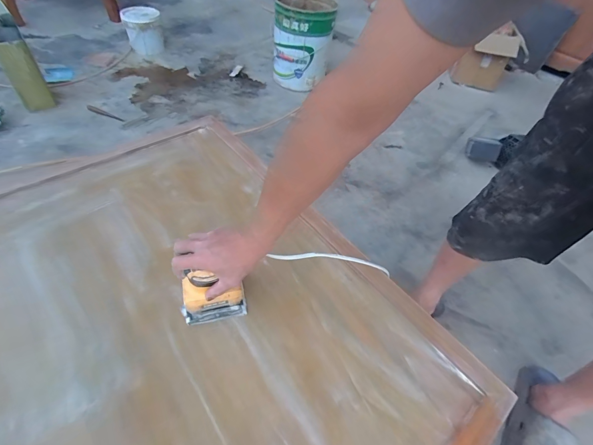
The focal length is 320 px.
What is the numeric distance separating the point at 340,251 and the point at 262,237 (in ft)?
0.93

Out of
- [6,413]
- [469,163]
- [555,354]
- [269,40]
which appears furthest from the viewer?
[269,40]

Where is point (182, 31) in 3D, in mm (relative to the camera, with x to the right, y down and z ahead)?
(-663, -1112, 1801)

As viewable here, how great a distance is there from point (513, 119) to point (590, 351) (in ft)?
3.43

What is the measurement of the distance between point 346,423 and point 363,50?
1.643 feet

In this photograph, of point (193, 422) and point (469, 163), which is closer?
point (193, 422)

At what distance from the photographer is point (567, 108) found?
1.409 feet

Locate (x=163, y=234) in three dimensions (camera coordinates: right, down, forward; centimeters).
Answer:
(-28.0, 2.5, 66.6)

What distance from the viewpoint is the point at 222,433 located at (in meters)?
0.46

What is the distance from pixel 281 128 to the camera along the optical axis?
1.30 metres

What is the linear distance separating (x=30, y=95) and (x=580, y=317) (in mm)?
2038

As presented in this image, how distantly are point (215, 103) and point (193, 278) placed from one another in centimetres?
107.7

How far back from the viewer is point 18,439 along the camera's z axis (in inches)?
17.01

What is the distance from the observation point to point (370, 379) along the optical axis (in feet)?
1.73

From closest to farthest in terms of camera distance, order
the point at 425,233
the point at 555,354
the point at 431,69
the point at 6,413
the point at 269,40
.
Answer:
the point at 431,69
the point at 6,413
the point at 555,354
the point at 425,233
the point at 269,40

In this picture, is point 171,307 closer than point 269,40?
Yes

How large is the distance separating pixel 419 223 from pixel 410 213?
4.7cm

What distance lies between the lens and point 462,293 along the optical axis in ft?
3.03

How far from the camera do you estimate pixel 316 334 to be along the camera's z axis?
1.879 feet

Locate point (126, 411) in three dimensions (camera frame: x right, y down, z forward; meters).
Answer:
(-0.244, 0.270, 0.462)

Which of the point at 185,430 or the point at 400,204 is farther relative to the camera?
the point at 400,204

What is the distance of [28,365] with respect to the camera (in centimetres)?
49.6

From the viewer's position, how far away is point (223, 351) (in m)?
0.53
